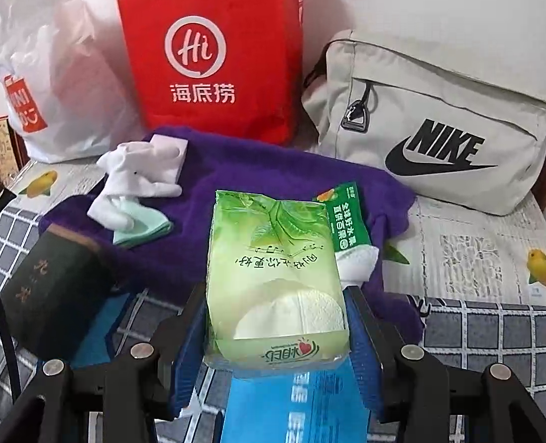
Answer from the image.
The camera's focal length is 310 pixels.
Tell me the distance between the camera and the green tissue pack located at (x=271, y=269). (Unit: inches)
The camera is 4 inches from the green tissue pack located at (x=271, y=269).
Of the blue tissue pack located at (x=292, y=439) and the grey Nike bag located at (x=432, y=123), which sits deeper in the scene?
The farther one is the grey Nike bag.
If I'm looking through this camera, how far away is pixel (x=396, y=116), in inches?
13 inches, roughly.
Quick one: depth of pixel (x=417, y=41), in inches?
That's 12 inches.
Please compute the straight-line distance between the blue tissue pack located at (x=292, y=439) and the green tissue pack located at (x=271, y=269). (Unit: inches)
My estimate is 4 inches.
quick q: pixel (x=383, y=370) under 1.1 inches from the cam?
no
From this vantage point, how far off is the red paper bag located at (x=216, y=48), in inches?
13 inches, roughly.
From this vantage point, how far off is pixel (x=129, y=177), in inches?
Approximately 12 inches.
